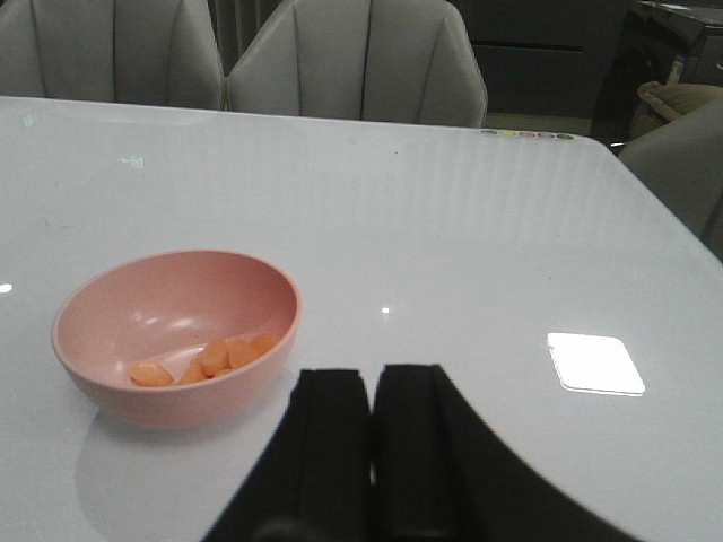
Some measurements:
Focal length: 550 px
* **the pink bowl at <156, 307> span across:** 12.4 centimeters
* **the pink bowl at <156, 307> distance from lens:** 37.0 centimeters
